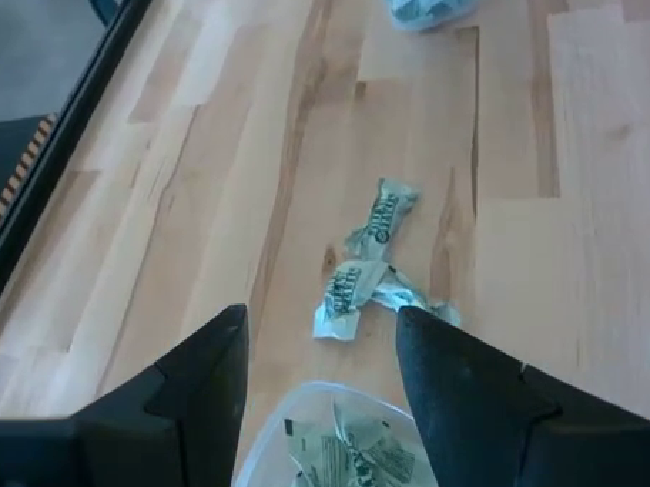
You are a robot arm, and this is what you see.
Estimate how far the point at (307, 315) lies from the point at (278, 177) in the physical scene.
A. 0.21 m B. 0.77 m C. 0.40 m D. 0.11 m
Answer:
D. 0.11 m
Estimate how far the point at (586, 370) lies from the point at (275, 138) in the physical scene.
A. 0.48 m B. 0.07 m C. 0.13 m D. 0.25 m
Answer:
D. 0.25 m
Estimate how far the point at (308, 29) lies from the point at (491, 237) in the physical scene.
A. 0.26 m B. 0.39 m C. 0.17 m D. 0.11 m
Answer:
A. 0.26 m
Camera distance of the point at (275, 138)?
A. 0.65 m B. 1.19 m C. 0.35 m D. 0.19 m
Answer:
C. 0.35 m
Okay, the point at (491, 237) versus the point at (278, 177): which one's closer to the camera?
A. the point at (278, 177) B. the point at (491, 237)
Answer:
B. the point at (491, 237)
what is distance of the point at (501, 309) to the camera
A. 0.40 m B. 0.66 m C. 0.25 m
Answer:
C. 0.25 m
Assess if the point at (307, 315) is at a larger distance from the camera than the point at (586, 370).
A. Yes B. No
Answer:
A. Yes
